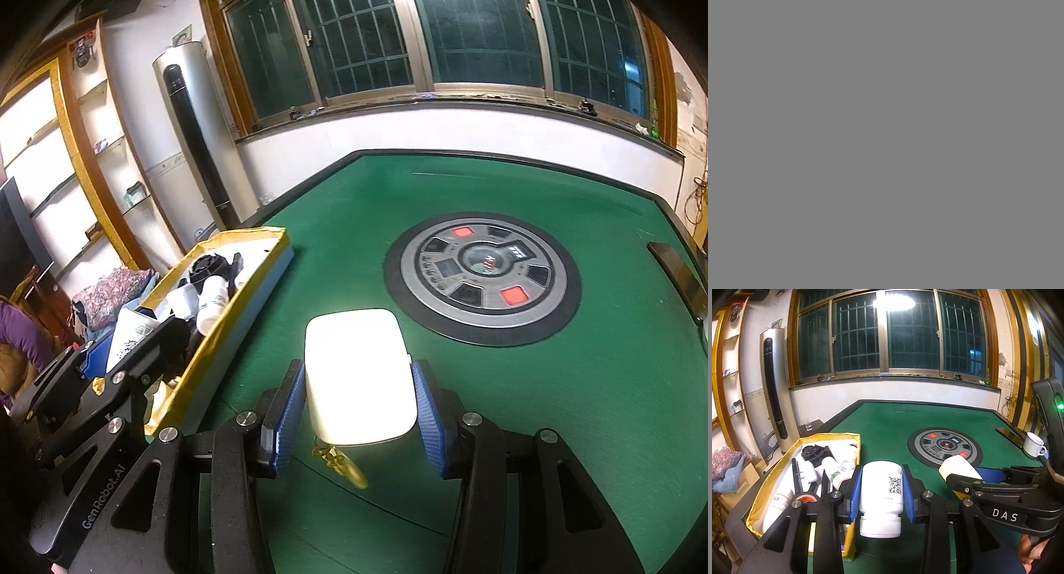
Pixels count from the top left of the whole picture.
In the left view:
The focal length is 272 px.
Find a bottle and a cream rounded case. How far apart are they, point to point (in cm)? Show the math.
Bottle: pixel (127, 335), depth: about 9.3 cm
Cream rounded case: pixel (358, 375), depth: about 10.6 cm
Gap across the image: about 10.9 cm
Depth gap = 10.6 - 9.3 = 1.3 cm
Straight-line distance = sqrt(gap across the image^2 + depth gap^2) = sqrt(10.9^2 + 1.3^2) = 11.0 cm
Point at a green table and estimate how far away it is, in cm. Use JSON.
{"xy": [531, 397], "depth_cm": 15.8}
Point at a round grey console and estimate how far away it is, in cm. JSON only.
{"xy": [482, 273], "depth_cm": 25.7}
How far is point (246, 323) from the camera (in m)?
0.26
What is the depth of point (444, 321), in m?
0.23
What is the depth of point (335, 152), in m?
1.48
